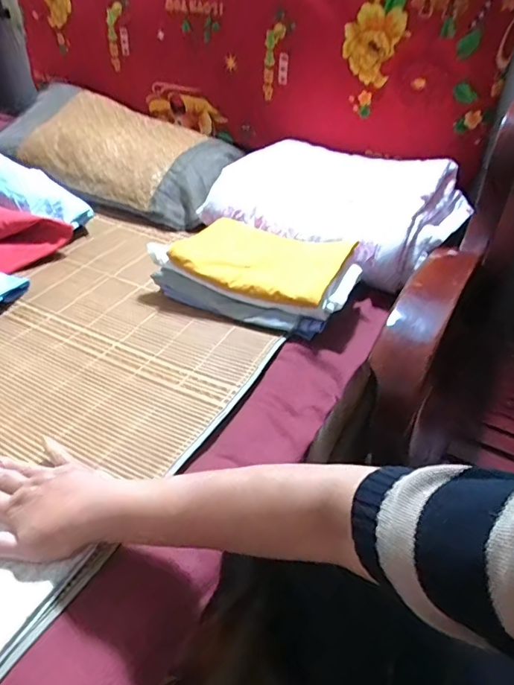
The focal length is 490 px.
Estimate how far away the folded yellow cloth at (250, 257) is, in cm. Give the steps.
Edges: (170, 245), (335, 277)
Actual span ~ 27.8 cm
Apparent span = sqrt((335 - 170)**2 + (277 - 245)**2) = 168 px
Distance = focal length * actual span / apparent span = 490 * 27.8 / 168 = 81.1 cm
